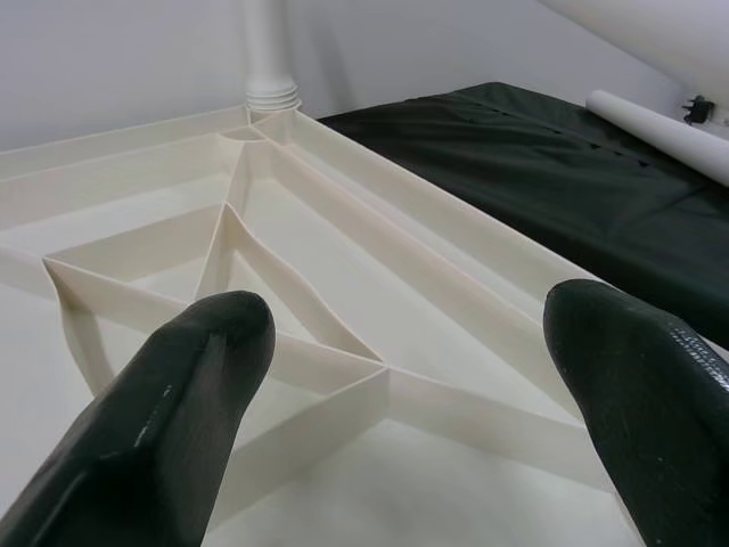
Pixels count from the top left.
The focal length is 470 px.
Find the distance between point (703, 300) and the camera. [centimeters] 26.2 centimeters
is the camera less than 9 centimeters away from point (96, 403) yes
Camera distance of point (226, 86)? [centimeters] 39.8 centimeters
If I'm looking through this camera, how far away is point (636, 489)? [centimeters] 7.2 centimeters
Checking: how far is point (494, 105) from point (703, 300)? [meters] 0.352 meters
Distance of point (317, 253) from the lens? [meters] 0.285 meters
